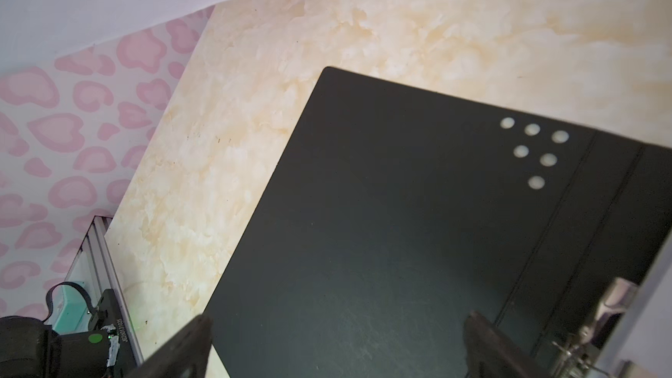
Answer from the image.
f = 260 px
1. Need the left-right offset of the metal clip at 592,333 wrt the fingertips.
The left/right gap between the gripper fingers and the metal clip at 592,333 measures 12.9 cm right.
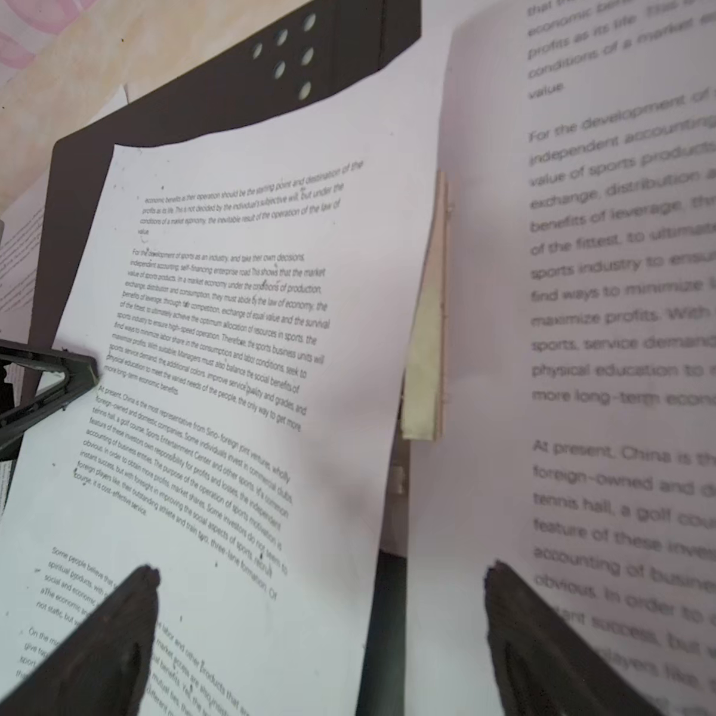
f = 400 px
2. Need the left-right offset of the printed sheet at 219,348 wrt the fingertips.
The left/right gap between the gripper fingers and the printed sheet at 219,348 measures 4.1 cm left.
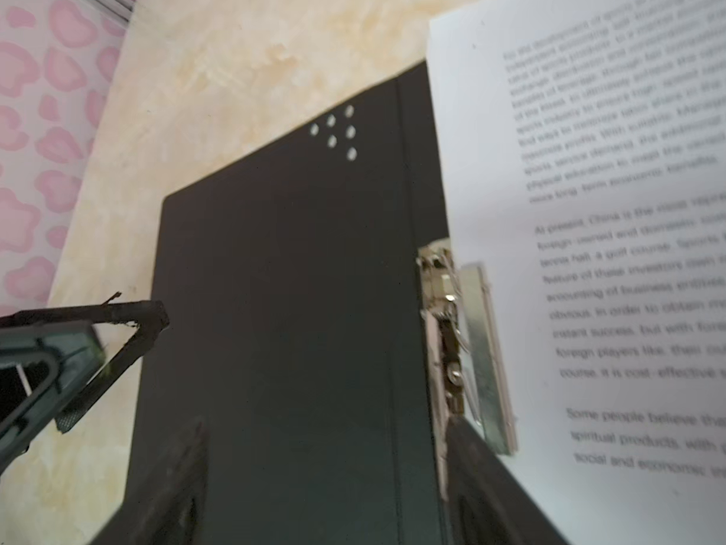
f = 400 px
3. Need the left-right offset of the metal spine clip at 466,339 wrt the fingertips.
The left/right gap between the gripper fingers and the metal spine clip at 466,339 measures 6.3 cm right.
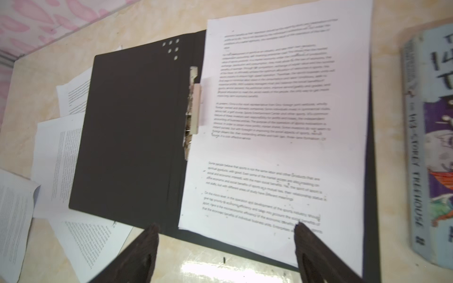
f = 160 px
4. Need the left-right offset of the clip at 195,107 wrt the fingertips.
The left/right gap between the gripper fingers and the clip at 195,107 measures 3.8 cm left.
